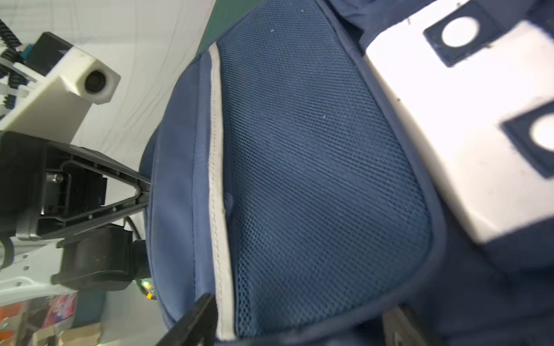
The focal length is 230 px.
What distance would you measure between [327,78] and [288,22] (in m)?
0.062

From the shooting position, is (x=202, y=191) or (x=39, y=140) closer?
(x=202, y=191)

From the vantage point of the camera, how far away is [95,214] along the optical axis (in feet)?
0.595

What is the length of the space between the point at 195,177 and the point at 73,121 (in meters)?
0.117

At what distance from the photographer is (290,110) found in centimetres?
13.7

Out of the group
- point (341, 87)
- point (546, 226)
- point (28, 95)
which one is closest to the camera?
point (546, 226)

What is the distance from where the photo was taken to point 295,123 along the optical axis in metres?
0.132

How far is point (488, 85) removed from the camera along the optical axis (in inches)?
3.62

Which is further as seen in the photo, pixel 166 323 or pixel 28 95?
pixel 28 95

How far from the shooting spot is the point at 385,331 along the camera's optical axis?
8.9 centimetres

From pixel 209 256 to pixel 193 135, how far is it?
0.275ft

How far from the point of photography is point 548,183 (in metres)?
0.075

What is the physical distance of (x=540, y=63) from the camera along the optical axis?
0.083m

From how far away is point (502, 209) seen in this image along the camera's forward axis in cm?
8.1

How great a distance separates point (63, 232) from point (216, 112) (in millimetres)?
137

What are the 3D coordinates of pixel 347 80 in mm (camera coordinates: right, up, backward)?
(38, 46, -124)

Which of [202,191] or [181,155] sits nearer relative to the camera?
[202,191]

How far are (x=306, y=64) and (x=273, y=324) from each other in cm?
13.4

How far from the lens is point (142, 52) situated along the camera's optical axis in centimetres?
50.2

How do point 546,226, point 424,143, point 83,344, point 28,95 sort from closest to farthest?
point 546,226, point 424,143, point 28,95, point 83,344

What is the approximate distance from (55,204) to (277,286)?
169 millimetres

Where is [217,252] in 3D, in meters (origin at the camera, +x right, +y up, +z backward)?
(-0.032, -0.039, -0.123)

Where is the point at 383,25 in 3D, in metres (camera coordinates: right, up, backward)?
(0.060, 0.077, -0.129)
